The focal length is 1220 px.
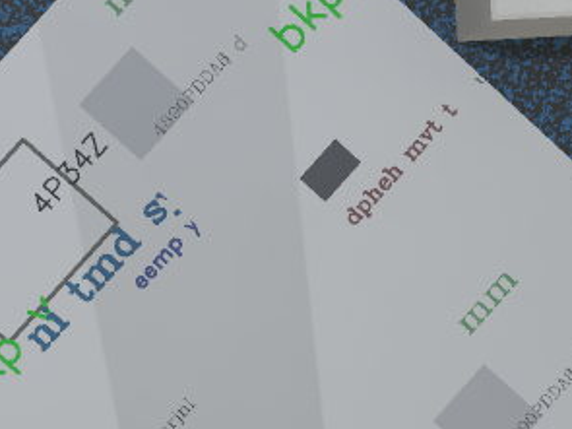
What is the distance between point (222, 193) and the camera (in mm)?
398

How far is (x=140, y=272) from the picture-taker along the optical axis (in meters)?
0.398

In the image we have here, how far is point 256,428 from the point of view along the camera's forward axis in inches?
15.77

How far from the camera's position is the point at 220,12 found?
396 mm

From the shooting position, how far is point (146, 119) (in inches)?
15.60

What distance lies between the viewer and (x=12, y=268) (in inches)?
15.60

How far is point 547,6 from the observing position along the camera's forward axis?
0.342 m

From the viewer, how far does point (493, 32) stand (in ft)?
1.227
